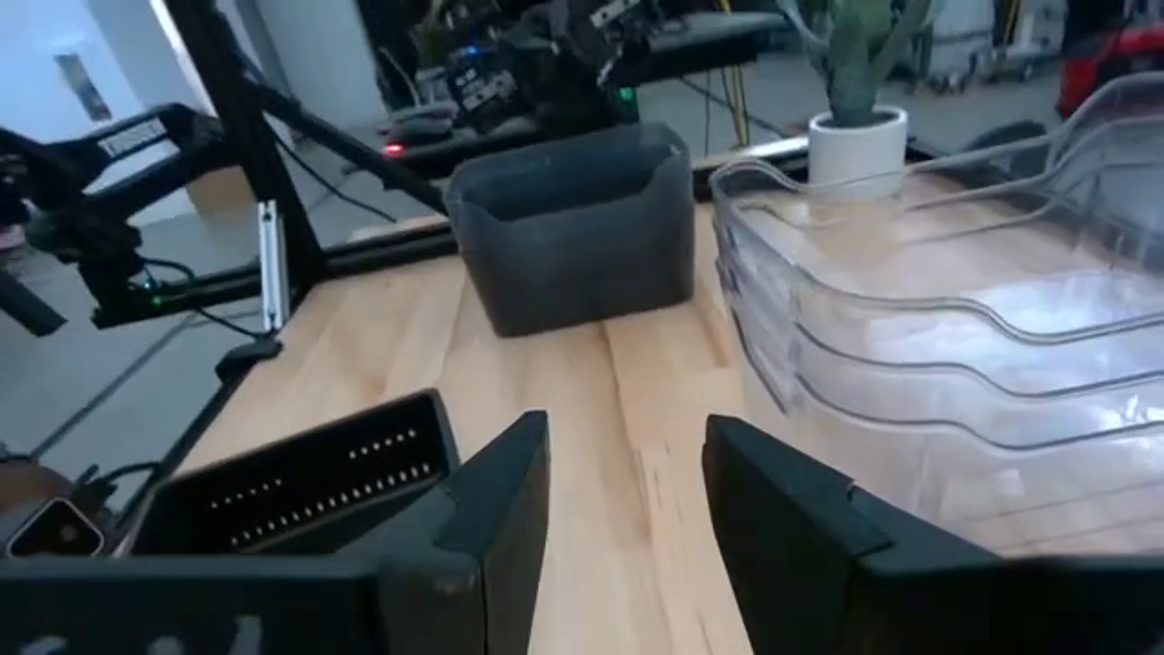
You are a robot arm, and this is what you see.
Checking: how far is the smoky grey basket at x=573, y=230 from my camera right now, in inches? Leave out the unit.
17.6
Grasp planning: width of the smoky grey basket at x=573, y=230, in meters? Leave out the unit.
0.184
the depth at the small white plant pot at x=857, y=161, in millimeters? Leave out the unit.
574
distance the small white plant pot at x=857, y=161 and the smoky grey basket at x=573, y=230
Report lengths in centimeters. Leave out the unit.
31.7
